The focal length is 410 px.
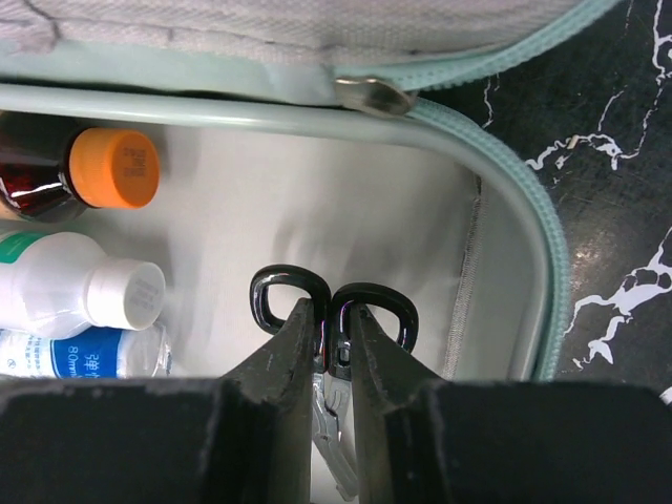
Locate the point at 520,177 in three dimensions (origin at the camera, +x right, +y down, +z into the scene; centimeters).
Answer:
(3.3, -1.4, 7.4)

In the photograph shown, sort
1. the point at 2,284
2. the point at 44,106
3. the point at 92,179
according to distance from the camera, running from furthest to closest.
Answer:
1. the point at 2,284
2. the point at 92,179
3. the point at 44,106

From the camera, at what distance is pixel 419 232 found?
0.158m

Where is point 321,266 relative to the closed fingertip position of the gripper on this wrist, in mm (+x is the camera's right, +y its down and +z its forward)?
(-6, -15, 22)

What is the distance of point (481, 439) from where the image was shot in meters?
0.031

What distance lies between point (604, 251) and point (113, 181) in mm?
180

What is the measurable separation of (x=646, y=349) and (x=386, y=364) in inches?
5.54

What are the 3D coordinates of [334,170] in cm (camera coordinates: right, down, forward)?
(-0.2, -3.2, 15.5)

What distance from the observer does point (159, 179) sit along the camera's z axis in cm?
16.0

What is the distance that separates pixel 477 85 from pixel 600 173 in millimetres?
54

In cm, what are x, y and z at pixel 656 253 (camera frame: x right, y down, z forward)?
(11.8, -0.1, 15.1)

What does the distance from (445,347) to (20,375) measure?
0.651 feet

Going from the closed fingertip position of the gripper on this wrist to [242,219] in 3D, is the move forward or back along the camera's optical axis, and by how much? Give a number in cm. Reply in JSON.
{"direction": "forward", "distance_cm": 2.1}

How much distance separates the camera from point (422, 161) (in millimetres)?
147

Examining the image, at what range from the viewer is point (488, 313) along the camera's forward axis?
0.150m

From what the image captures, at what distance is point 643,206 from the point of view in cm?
14.6

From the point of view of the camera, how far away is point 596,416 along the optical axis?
33 mm

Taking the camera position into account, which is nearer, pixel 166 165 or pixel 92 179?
pixel 92 179

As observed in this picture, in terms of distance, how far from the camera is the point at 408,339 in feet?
0.474

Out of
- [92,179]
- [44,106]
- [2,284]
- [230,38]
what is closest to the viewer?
[230,38]

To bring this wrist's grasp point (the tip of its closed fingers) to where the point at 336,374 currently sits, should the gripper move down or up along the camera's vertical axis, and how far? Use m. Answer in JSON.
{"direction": "down", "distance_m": 0.026}

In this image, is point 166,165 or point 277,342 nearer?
point 277,342

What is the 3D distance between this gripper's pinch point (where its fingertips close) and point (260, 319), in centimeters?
2.8

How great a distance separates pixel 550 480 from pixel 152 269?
170mm

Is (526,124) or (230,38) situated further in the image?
(526,124)

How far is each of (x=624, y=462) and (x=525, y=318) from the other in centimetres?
5.9

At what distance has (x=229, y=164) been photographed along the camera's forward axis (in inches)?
6.38
